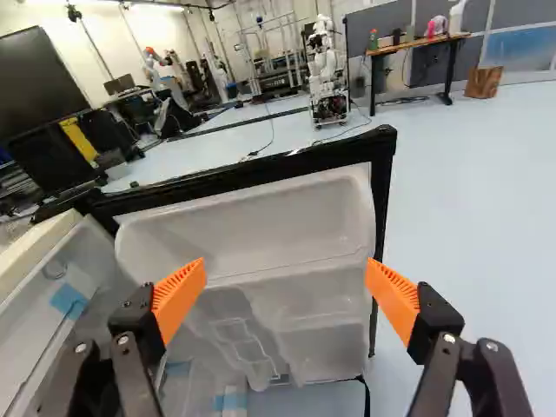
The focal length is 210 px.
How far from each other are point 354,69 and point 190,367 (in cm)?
365.2

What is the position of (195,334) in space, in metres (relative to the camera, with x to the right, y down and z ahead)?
(-0.203, 0.260, 0.456)

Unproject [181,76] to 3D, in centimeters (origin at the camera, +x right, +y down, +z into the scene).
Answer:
(-349.8, -467.4, 678.8)

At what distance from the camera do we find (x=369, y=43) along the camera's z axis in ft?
8.670

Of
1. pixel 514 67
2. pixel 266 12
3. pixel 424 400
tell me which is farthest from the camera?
pixel 266 12

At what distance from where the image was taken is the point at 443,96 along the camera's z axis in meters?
2.716

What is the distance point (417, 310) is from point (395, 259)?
109.4 centimetres

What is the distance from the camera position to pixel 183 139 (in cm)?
424.9

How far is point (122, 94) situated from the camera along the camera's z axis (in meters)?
5.216

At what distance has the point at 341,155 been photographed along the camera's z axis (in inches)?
10.55

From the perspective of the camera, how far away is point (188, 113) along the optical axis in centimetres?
476.5

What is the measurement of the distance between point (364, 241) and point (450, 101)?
3.297 meters

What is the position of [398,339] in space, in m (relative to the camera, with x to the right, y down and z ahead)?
(0.432, 0.473, 0.800)

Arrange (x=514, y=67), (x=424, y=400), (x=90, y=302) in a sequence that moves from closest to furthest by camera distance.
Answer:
1. (x=424, y=400)
2. (x=90, y=302)
3. (x=514, y=67)

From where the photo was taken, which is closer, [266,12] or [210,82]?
[266,12]

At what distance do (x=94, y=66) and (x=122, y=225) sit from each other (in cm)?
752.4

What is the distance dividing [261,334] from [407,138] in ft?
7.679

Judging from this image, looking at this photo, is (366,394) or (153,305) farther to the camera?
(366,394)

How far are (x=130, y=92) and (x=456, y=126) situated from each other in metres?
6.755

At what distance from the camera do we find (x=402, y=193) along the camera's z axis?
1479mm

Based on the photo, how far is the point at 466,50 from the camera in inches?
100.50

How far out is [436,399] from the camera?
78mm

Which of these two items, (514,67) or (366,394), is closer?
(366,394)
